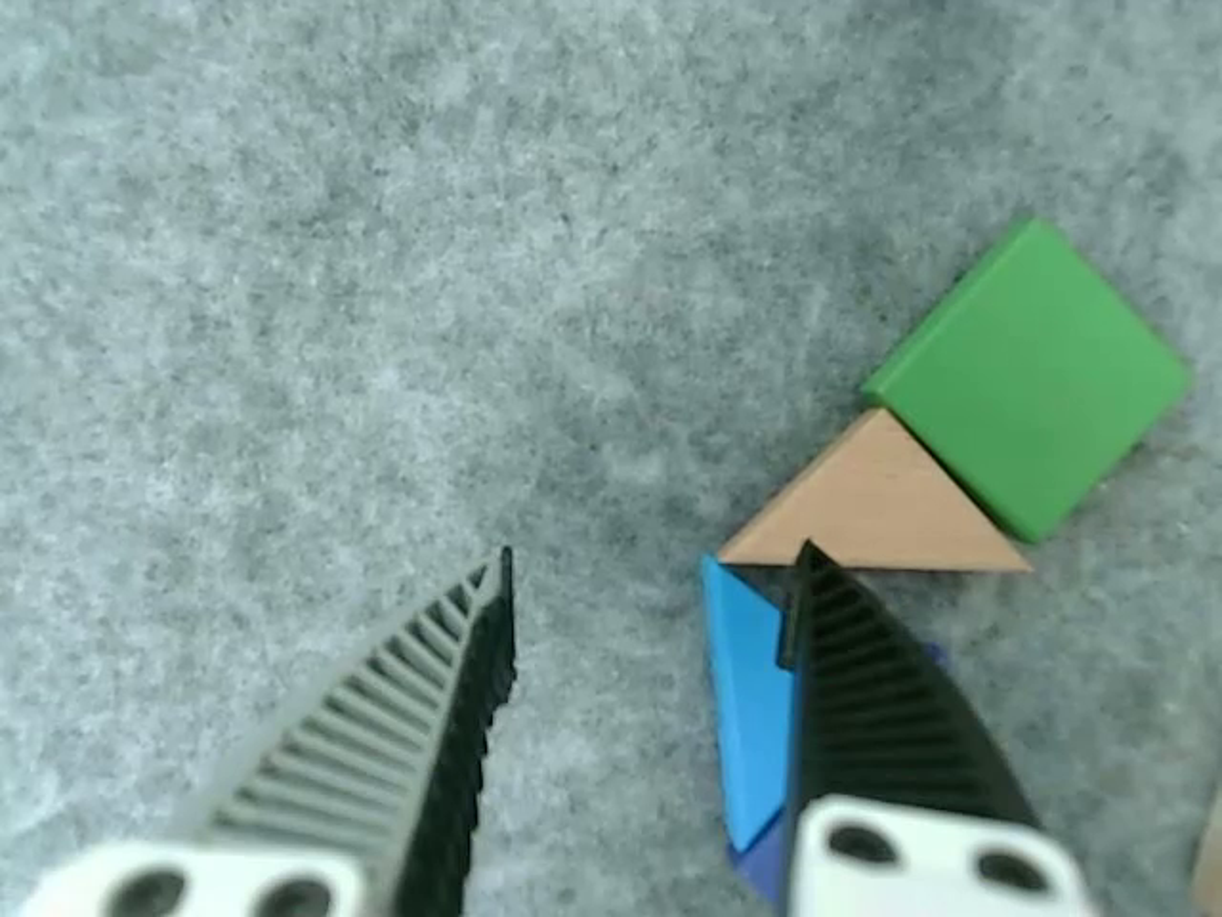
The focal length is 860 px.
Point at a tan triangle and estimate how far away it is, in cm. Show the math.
Pixel: (875, 501)
Edge pixels: (874, 565), (878, 409)
Size in the image = √((878 - 874)² + (565 - 409)²) = 156 px
Actual size ≈ 2.4 cm
Depth = focal length × actual size / size in the image = 860 × 2.4 / 156 = 13.2 cm
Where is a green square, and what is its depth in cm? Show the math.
Pixel: (1033, 377)
Edge pixels: (947, 468), (1114, 292)
Size in the image = √((1114 - 947)² + (468 - 292)²) = 243 px
Actual size ≈ 3.5 cm
Depth = focal length × actual size / size in the image = 860 × 3.5 / 243 = 12.4 cm
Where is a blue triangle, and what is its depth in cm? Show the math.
Pixel: (753, 688)
Edge pixels: (743, 584), (765, 823)
Size in the image = √((765 - 743)² + (823 - 584)²) = 240 px
Actual size ≈ 3.9 cm
Depth = focal length × actual size / size in the image = 860 × 3.9 / 240 = 14.0 cm
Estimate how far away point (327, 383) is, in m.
0.137
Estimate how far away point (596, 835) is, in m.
0.144
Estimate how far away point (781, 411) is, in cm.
13.8
